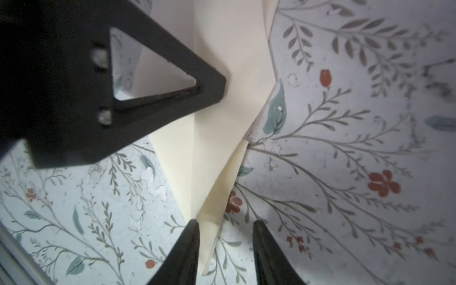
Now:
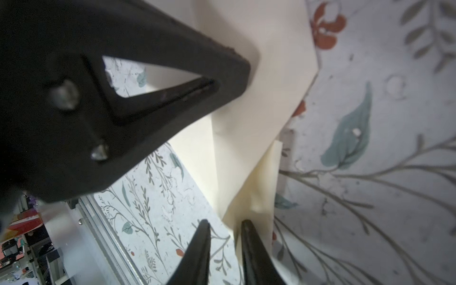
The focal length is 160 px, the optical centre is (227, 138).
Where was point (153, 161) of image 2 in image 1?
[120, 168]
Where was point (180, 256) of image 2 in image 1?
[152, 267]
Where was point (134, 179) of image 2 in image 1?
[92, 197]
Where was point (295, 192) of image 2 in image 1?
[251, 159]
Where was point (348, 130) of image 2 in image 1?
[275, 108]
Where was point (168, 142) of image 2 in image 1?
[139, 145]
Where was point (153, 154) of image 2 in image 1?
[120, 162]
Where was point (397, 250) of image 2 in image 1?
[314, 179]
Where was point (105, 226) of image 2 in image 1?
[35, 281]
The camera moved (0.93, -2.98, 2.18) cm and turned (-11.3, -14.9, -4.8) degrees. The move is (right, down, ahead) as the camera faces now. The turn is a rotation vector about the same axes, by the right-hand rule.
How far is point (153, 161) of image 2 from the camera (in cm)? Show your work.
Match in image 1: (120, 168)
Lens distortion: small
Corrected for the turn = (120, 168) rotated by (11.3, 14.9, 4.8) degrees = (173, 128)
Shift in y = 128 − 161 = -33 px
Pixels from centre = 128 − 138 = -10 px
Depth = (focal length × move down − pixels from centre × move ahead) ÷ shift = (160 × (-2.98) − (-10) × 2.18) ÷ (-33) = (-476.8 − (-21.8)) ÷ (-33) = -455 ÷ (-33) = 13.8 cm
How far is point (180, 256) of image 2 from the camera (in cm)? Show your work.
Match in image 1: (152, 267)
Lens distortion: small, but non-square pixels can throw off triangulation
Depth ≈ 14.3 cm
